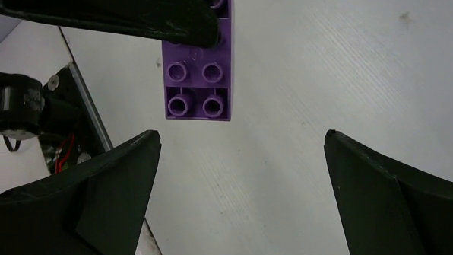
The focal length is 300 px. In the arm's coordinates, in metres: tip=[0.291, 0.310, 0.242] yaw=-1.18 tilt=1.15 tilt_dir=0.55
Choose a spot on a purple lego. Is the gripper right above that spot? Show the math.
Purple lego: pixel (198, 74)
Going straight down, the gripper lands at: (309, 160)
Gap right in the image: about -0.010 m
Gap up in the image: about 0.025 m
Image right, in the arm's axes = (cos(yaw), sin(yaw)) = (cos(-1.18), sin(-1.18)) = (0.381, -0.925)
Image up, in the arm's axes = (-sin(yaw), cos(yaw)) = (0.925, 0.381)
Move = gap right * image right + gap up * image up = -0.010 * (0.381, -0.925) + 0.025 * (0.925, 0.381) = (0.019, 0.019) m
Target = tip + move = (0.291, 0.310) + (0.019, 0.019) = (0.310, 0.329) m
Length of the move = sqrt(0.019^2 + 0.019^2) = 0.027 m
Lined up (within 0.02 m)? 0.027 >= 0.02, so no
